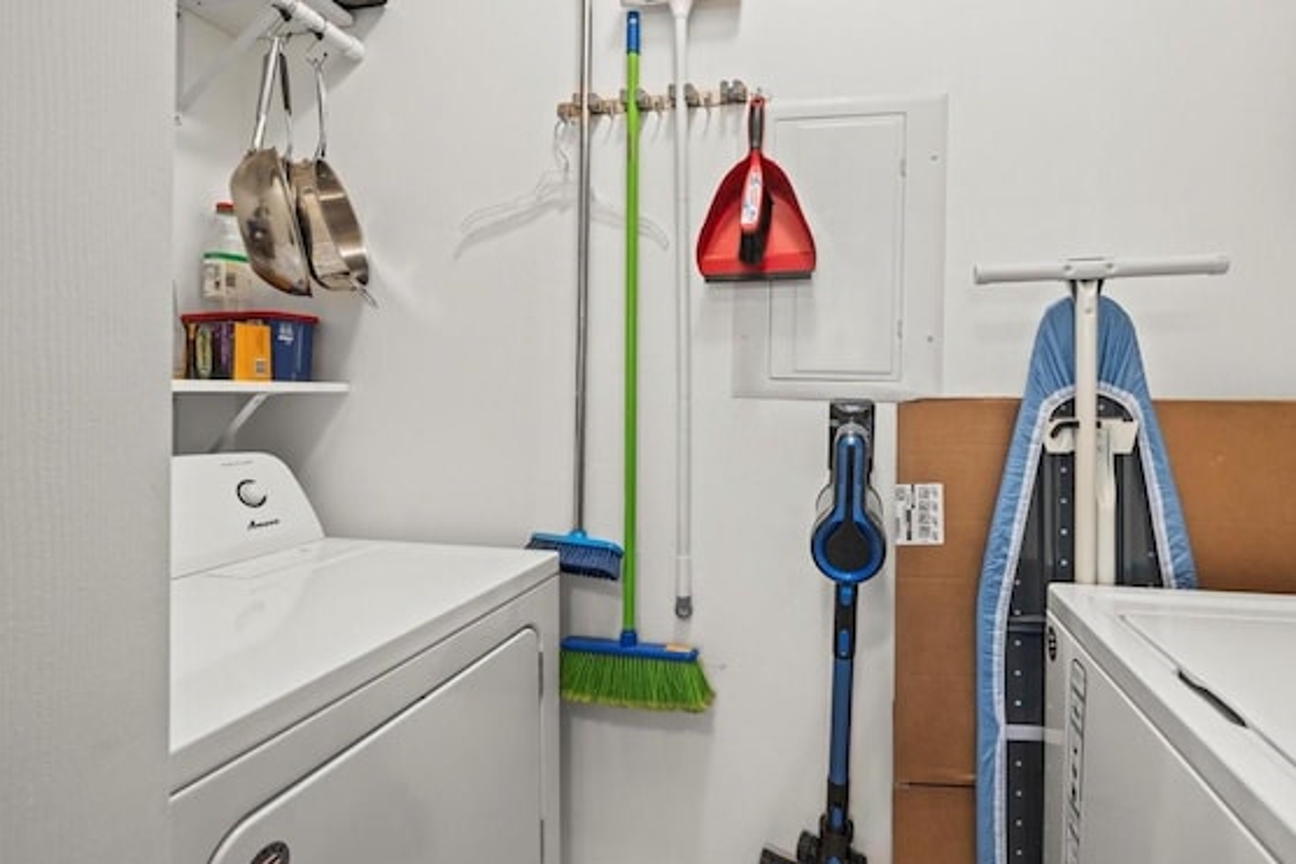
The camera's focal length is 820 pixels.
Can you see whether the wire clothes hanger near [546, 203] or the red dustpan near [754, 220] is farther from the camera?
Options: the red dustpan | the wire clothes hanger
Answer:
the wire clothes hanger
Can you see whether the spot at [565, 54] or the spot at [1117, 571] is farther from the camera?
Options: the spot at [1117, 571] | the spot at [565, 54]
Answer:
the spot at [565, 54]
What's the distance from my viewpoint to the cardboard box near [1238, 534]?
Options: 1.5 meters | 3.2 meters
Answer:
1.5 meters
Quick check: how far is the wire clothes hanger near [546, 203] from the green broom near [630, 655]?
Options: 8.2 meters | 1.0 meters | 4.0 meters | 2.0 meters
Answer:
1.0 meters
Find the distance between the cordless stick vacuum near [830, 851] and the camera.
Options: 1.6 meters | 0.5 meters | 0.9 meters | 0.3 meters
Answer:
1.6 meters
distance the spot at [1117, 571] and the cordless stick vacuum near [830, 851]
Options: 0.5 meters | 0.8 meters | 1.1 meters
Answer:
0.8 meters
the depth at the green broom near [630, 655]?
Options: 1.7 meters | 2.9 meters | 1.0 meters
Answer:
1.7 meters
